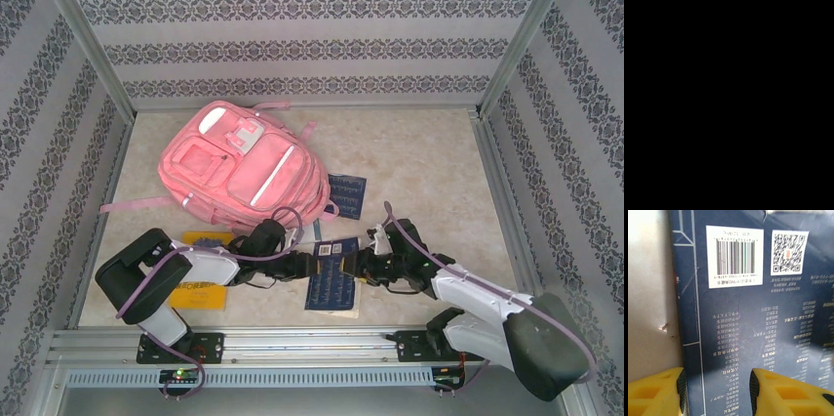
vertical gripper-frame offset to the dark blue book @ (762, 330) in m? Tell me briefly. Jog 0.018 m up.
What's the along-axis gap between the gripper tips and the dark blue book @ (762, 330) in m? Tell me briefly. The dark blue book @ (762, 330): 0.019 m.
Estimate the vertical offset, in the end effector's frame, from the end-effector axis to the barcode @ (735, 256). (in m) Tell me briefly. Shift 0.061 m up to line up.
